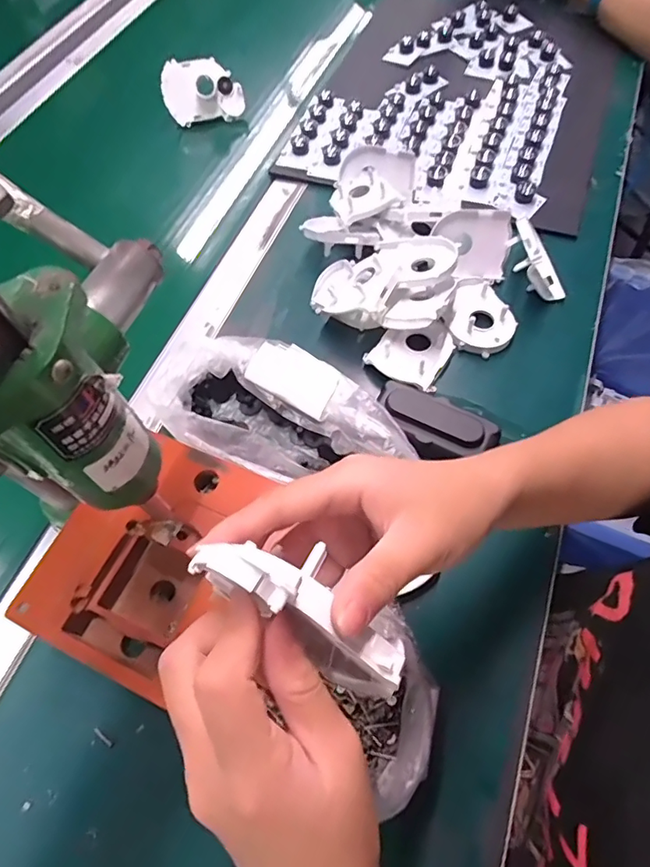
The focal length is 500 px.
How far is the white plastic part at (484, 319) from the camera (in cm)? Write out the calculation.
Endpoints: (456, 287), (506, 347)
Actual size: about 7.6 cm
Size in the image = sqrt((506 - 456)^2 + (347 - 287)^2) = 78 px
Depth = focal length * actual size / size in the image = 500 * 7.6 / 78 = 48.7 cm
